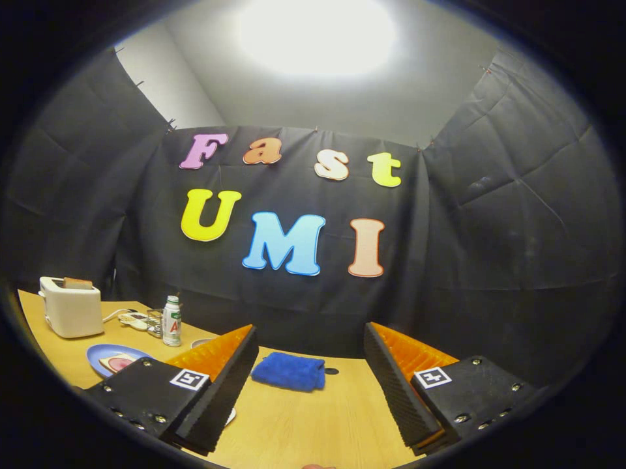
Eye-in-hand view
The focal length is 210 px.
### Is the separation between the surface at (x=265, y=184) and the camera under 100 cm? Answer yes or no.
yes

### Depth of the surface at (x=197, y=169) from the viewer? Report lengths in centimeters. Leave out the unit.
68.9

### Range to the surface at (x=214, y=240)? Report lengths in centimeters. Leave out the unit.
63.7

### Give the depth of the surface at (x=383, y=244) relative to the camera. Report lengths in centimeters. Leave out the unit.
65.5

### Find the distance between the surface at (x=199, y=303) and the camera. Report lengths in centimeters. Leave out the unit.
58.8

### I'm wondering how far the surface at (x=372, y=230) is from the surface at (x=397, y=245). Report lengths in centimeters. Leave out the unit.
10.0

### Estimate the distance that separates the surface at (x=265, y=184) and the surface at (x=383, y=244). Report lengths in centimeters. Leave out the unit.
44.8

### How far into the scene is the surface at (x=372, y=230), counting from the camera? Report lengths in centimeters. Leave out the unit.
66.3

